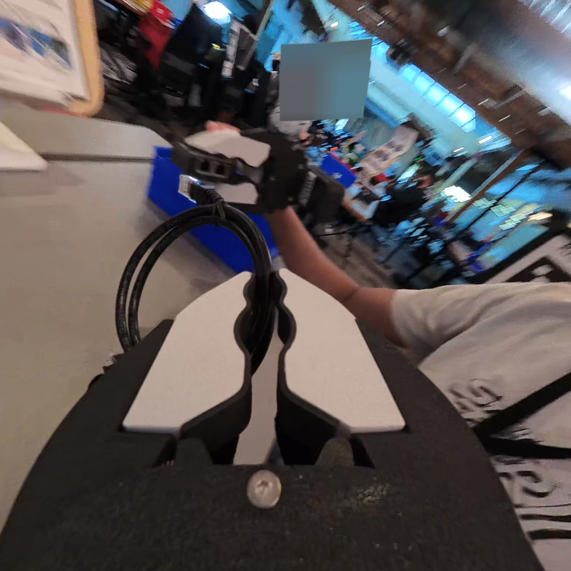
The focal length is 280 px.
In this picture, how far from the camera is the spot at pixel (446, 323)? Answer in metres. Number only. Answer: 0.435
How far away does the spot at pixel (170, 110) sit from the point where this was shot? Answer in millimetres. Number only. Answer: 3158
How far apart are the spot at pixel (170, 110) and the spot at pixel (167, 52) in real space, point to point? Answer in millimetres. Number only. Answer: 967
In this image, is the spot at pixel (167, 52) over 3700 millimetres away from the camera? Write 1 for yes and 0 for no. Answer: 0
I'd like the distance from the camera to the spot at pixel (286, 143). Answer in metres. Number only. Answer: 0.332
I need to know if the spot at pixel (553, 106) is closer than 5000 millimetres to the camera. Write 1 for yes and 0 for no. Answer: 1
